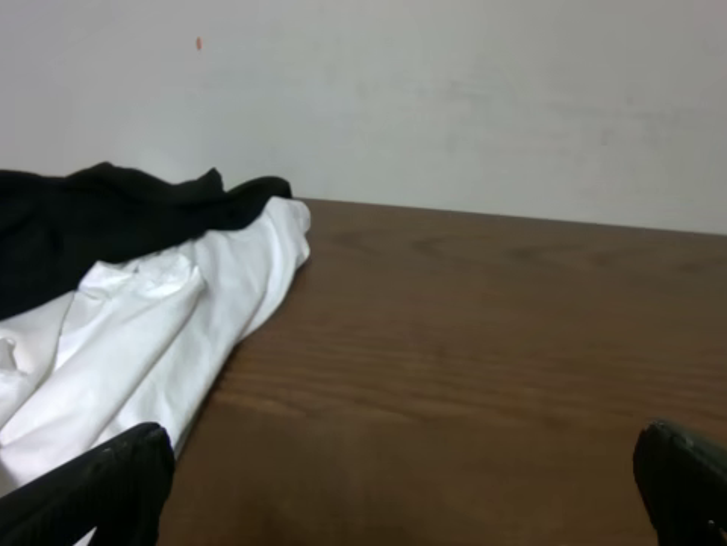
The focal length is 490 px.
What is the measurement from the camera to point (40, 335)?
313mm

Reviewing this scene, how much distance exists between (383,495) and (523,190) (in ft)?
1.47

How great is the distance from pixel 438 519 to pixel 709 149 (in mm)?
571

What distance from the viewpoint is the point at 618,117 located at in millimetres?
556

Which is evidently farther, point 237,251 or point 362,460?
point 237,251

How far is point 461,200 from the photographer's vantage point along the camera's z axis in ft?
2.03

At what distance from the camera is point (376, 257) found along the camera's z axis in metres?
0.51

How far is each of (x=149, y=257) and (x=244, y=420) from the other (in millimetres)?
169

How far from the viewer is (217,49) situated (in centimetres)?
54.3

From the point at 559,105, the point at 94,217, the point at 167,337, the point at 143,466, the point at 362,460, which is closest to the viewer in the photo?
the point at 143,466

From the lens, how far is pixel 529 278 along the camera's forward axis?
1.612 feet

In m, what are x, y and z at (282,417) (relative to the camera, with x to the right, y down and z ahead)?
(-0.051, 0.092, 0.318)

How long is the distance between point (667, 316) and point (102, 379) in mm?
464

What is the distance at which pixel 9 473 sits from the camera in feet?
0.81

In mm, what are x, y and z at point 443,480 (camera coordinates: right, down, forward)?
(47, 121, 284)

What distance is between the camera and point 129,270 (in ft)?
1.22

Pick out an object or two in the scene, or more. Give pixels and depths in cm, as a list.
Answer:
- white shirt (117, 349): 30.4 cm
- white wall (524, 91): 54.8 cm

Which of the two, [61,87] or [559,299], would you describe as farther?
[61,87]
